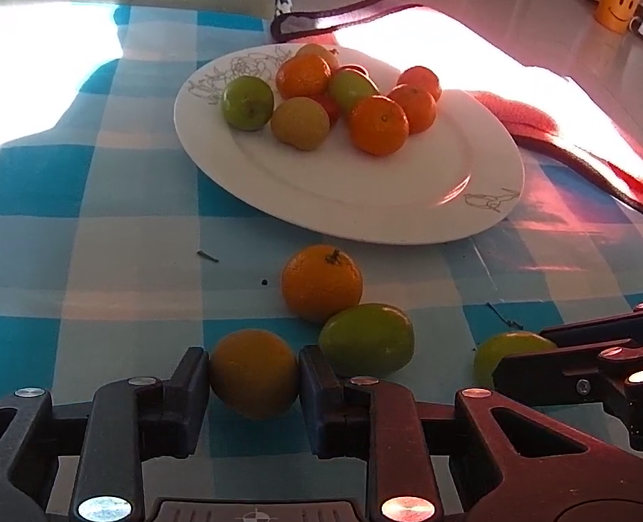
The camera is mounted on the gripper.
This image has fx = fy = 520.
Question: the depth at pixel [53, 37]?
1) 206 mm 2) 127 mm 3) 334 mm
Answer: 3

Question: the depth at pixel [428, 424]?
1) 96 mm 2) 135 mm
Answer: 1

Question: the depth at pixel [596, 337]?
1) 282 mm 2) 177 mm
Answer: 2

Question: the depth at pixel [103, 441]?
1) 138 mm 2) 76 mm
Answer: 2

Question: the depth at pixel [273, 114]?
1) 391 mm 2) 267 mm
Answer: 2

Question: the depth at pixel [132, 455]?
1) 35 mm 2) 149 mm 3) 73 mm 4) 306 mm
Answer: 3

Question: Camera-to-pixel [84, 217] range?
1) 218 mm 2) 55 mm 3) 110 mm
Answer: 1

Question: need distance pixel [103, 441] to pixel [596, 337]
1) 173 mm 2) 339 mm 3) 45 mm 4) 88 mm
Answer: 1

